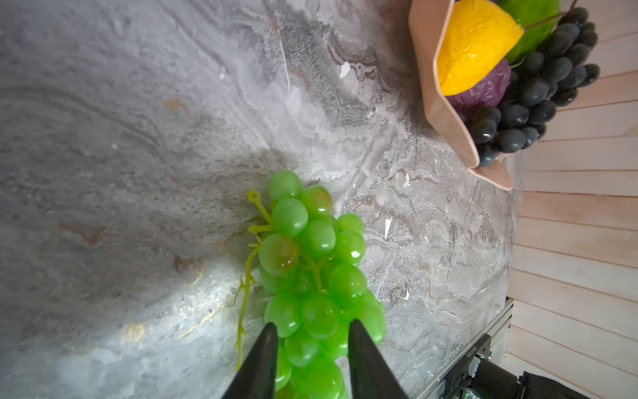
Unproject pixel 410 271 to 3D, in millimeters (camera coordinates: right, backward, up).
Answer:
(111, -253, -70)

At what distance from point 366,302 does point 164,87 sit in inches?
5.12

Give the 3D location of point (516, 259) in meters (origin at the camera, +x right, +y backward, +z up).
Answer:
(0.561, -0.615, -0.139)

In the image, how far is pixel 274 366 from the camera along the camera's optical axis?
8.3 cm

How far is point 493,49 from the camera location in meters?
0.142

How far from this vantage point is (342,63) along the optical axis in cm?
15.9

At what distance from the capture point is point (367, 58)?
17.2cm

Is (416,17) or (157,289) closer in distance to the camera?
(157,289)

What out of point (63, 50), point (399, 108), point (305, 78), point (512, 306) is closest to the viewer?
point (63, 50)

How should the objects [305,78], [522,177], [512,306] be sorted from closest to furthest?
[305,78], [522,177], [512,306]

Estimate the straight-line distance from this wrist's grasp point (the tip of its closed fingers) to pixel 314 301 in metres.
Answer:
0.013

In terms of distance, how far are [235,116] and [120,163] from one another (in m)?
0.055

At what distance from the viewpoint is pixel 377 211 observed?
0.203 metres

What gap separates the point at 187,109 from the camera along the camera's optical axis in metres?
0.107

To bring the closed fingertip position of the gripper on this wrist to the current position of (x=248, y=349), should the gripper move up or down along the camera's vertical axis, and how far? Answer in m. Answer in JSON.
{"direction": "down", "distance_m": 0.034}

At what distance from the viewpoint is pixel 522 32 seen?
0.497ft

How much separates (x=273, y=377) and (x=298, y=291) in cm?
3.5

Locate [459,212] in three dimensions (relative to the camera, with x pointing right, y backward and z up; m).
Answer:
(0.206, -0.315, -0.009)

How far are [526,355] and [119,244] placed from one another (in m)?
0.912

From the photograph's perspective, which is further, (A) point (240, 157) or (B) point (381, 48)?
(B) point (381, 48)

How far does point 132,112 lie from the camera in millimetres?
95

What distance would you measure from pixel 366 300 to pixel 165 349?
0.341 ft

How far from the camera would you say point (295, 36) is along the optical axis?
0.442 feet

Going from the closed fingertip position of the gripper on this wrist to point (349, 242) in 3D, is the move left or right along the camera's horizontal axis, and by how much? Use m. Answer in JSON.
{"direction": "right", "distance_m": 0.020}

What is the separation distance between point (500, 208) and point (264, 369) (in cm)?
53.0

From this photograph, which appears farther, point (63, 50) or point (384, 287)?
point (384, 287)

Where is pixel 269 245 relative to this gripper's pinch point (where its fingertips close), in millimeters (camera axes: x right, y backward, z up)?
(-19, -6, 34)
